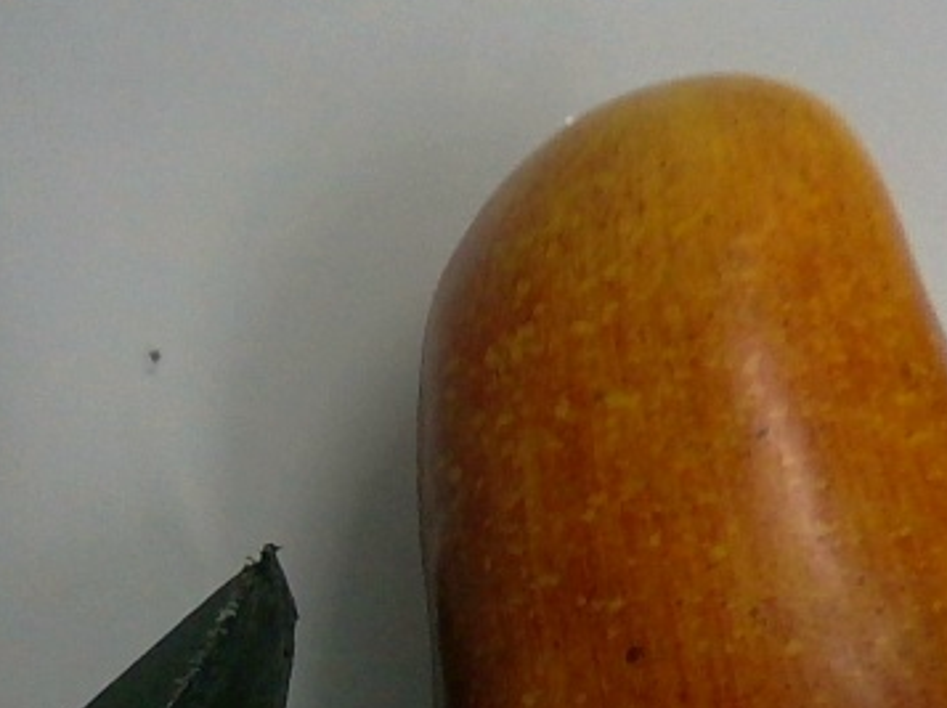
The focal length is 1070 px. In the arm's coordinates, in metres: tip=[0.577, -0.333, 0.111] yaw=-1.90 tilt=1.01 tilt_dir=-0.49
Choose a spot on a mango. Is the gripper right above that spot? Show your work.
Mango: pixel (754, 584)
Where the gripper would land: (723, 608)
Offset right in the picture ≈ -0.005 m (as if seen from straight overhead; perspective puts the point's pixel right of the landing spot)
Offset up in the picture ≈ -0.004 m
Picture right, in the arm's axes = (cos(yaw), sin(yaw)) = (cos(-1.90), sin(-1.90)) = (-0.323, -0.946)
Picture up, in the arm's axes = (-sin(yaw), cos(yaw)) = (0.946, -0.323)
Move = offset right * picture right + offset up * picture up = -0.005 * (-0.323, -0.946) + (-0.004) * (0.946, -0.323) = (-0.002, 0.006) m
Goal = tip + move = (0.577, -0.333) + (-0.002, 0.006) = (0.575, -0.327) m
Length of the move = sqrt((-0.002)^2 + 0.006^2) = 0.006 m
Lined up (within 0.02 m)? 0.006 < 0.02, so yes
